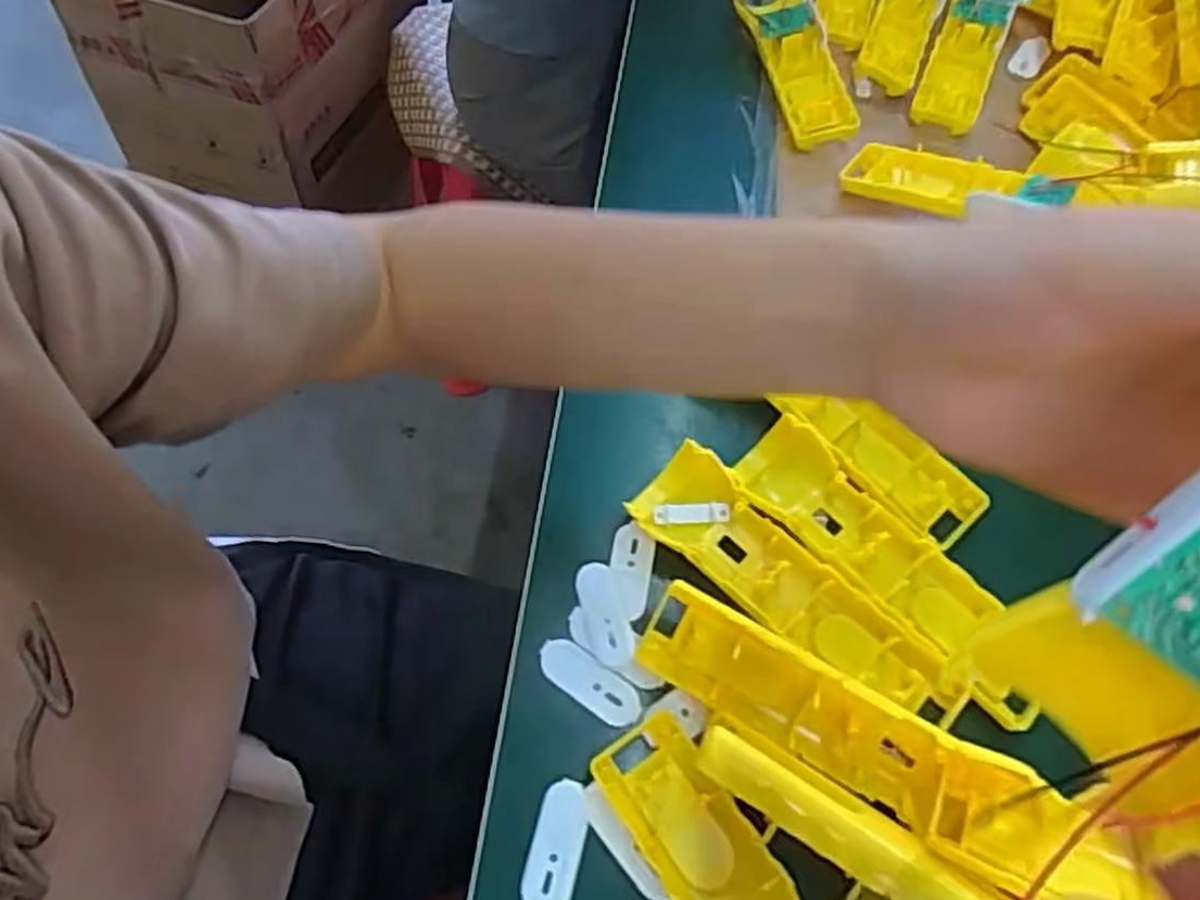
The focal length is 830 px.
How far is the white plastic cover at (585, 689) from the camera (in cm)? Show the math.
Endpoints: (541, 647), (639, 719)
Actual span ≈ 5.6 cm
Span in the image = √((639 − 541)² + (719 − 647)²) = 122 px
Distance = focal length × actual span ÷ span in the image = 830 × 5.6 ÷ 122 = 38.1 cm
